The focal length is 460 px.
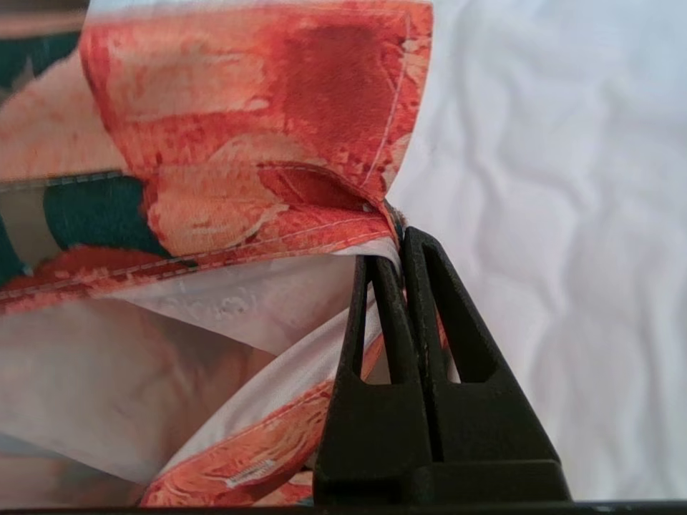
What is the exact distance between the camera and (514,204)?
27.9 cm

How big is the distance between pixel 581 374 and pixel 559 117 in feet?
0.498

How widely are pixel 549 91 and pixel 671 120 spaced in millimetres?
70

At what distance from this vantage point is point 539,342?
0.260 meters

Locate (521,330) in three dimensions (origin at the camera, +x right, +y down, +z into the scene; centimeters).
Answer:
(10.5, 4.3, 26.6)

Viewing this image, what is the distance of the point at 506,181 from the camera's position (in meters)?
0.284

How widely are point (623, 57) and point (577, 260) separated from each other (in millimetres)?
119

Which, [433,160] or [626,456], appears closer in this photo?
[626,456]

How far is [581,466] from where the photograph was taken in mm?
241

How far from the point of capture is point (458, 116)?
1.021 ft

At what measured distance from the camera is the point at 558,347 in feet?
0.836

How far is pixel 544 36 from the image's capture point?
0.923ft

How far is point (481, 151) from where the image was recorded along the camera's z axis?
29.6cm

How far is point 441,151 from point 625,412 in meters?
0.191

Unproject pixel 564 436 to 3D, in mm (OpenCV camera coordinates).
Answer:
(123, 100, 249)

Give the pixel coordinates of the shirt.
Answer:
[250,142]
